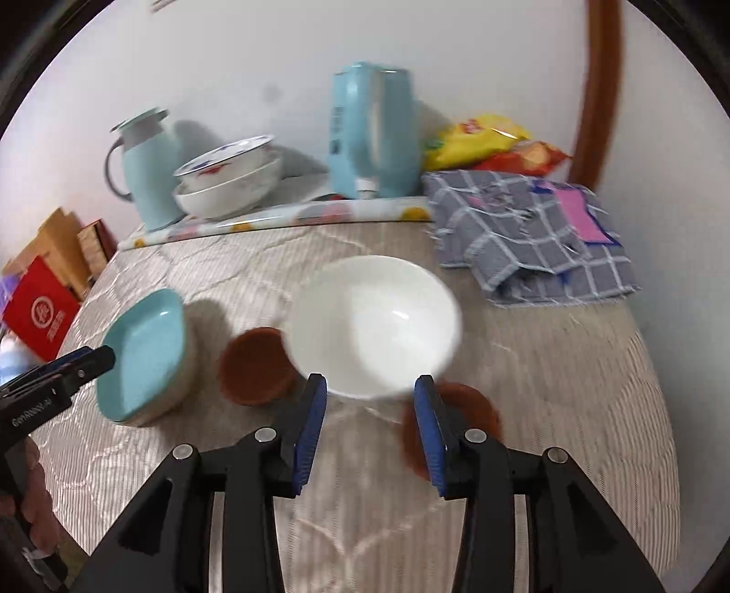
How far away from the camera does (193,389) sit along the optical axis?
224 millimetres

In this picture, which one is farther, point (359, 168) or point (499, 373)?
point (359, 168)

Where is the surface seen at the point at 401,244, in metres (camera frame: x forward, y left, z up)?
(0.336, -0.037, 0.081)

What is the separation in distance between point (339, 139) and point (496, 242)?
255 millimetres

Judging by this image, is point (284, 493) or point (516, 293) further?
point (516, 293)

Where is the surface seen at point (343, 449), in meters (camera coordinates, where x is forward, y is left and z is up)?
(0.192, 0.020, -0.104)

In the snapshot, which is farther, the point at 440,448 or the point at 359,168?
the point at 359,168

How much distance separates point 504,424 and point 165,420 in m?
0.306

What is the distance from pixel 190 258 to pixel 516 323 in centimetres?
43.9

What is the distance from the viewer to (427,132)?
1.419 ft

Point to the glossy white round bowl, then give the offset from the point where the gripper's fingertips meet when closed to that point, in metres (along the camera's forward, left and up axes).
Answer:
(373,324), offset (0.110, -0.001, 0.025)

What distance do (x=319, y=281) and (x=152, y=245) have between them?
41.3cm

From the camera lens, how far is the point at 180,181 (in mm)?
405

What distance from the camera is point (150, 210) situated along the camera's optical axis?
0.389 m

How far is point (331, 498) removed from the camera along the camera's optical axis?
0.168 m

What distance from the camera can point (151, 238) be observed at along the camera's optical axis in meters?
0.383

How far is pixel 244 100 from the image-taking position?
37.4 cm

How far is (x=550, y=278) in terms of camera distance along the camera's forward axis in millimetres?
274
